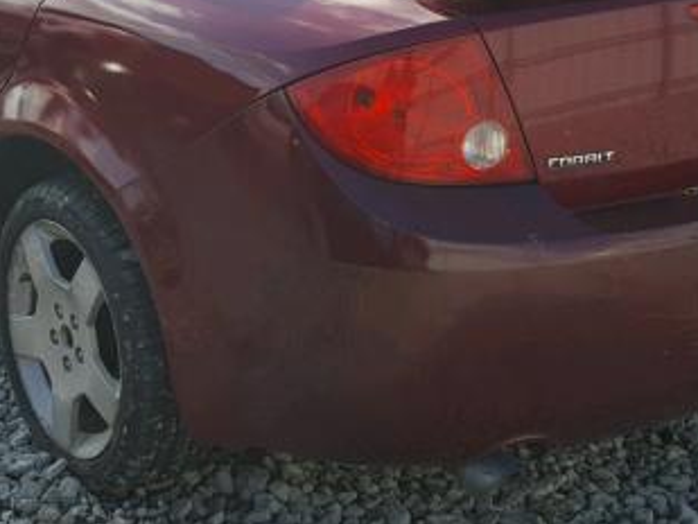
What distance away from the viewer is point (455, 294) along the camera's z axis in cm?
220

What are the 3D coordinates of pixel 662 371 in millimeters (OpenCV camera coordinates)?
(565, 196, 2434)

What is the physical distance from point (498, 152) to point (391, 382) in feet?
1.42

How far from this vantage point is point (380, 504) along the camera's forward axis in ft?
9.55

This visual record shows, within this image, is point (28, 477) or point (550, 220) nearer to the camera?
point (550, 220)

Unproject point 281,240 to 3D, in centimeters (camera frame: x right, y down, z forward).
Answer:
(-12, -4, 228)

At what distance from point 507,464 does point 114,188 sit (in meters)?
0.90

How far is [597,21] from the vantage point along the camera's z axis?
7.53 ft

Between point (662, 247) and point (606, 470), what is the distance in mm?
887

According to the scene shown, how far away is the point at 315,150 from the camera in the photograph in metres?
2.20

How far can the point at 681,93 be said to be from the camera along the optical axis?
7.88 ft

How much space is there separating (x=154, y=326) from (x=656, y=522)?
1.15 metres

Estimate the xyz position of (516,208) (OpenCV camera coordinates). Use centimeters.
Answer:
(28, -9, 224)

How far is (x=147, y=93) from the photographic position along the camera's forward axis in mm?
2457

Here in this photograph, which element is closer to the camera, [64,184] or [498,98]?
[498,98]

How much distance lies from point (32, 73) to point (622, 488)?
5.16 feet

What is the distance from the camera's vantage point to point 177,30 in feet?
7.96

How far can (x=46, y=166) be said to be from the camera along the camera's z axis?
2872 mm

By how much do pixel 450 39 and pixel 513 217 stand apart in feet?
1.04

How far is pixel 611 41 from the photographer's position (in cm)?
231

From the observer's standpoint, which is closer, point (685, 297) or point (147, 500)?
point (685, 297)
